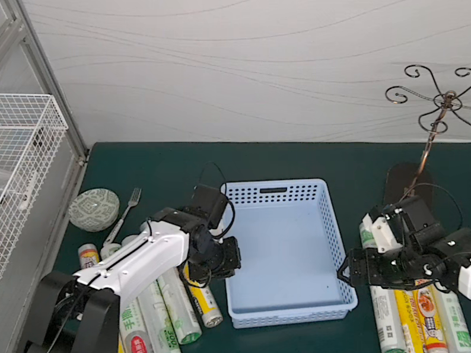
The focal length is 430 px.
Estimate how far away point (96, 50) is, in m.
1.018
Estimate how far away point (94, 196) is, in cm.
106.4
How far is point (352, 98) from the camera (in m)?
1.191
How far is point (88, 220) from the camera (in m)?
1.056
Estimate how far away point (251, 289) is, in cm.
93.8
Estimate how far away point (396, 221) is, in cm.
67.3
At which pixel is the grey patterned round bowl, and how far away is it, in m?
(91, 210), 1.064 m
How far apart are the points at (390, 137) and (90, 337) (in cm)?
97.2
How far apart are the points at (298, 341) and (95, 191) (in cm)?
60.3
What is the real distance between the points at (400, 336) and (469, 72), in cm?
57.2
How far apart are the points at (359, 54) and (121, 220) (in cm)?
70.1
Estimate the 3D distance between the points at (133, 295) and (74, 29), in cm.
71.4
